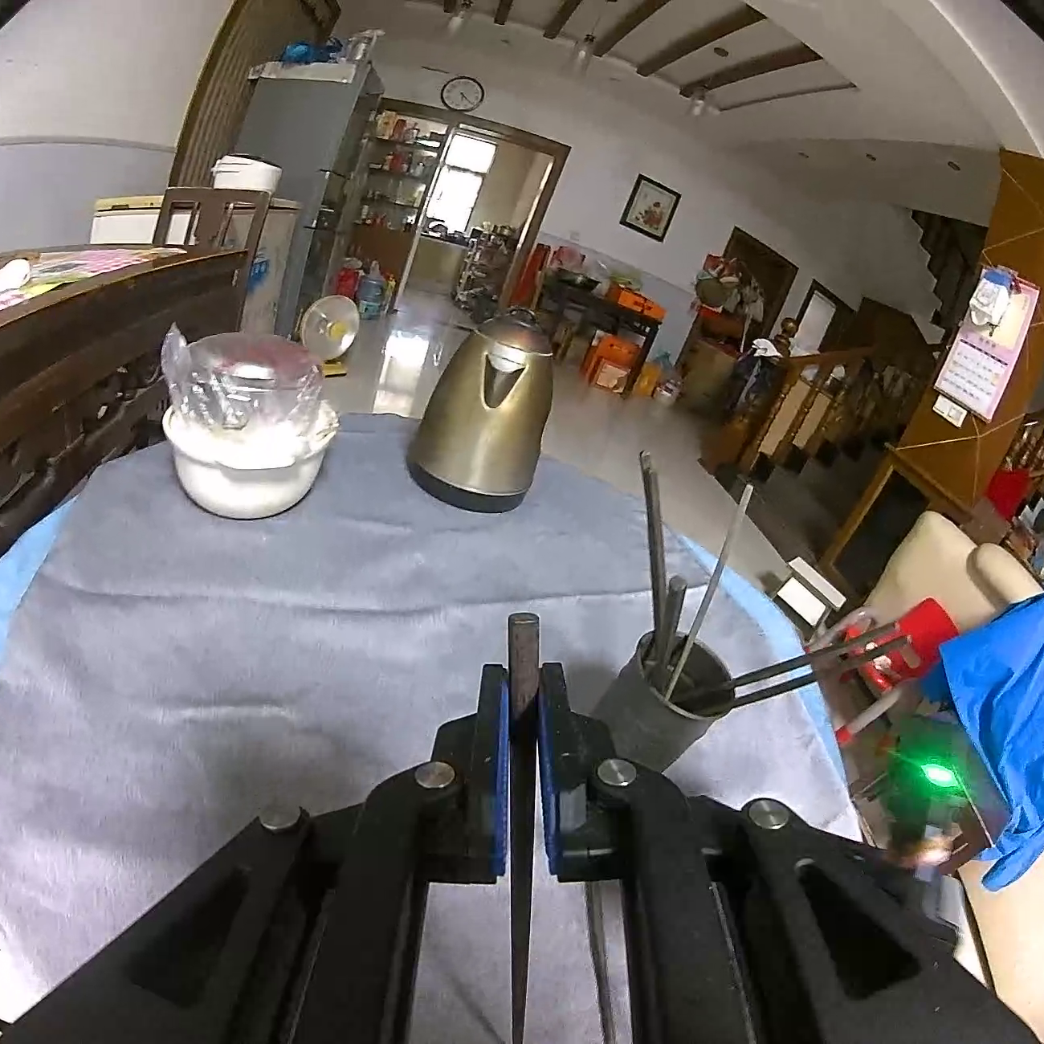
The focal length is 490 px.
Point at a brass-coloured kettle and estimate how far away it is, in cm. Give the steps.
Pixel: (482, 418)
Edges: (433, 391), (546, 423)
Apparent size = sqrt((546 - 433)**2 + (423 - 391)**2) = 117 px
Actual size ~ 13.6 cm
Distance from the camera = focal length * actual size / apparent size = 490 * 13.6 / 117 = 57.0 cm
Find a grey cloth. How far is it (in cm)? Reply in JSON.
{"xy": [233, 643], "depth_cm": 32.3}
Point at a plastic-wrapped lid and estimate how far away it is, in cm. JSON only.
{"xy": [250, 381], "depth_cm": 35.5}
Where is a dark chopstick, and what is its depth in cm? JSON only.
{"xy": [524, 643], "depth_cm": 12.2}
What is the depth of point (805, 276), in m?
4.129
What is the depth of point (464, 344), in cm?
52.0
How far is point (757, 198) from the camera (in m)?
3.575
